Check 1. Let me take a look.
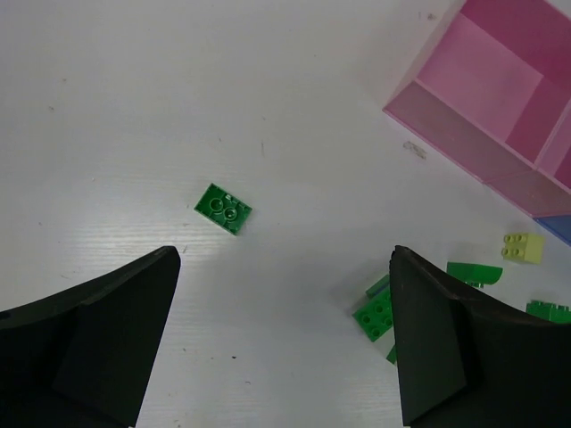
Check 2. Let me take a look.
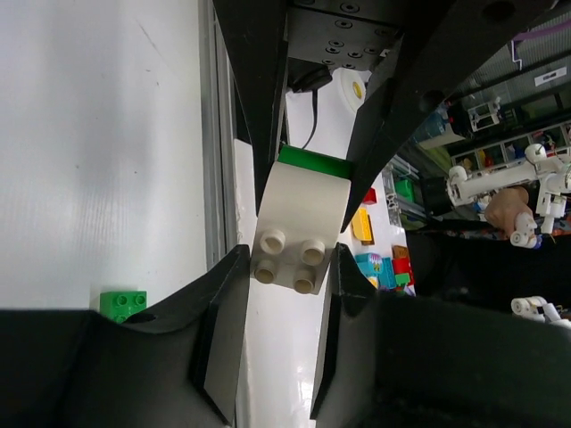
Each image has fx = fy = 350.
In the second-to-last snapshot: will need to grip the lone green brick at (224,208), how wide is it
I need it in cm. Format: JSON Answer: {"answer_cm": 3.2}
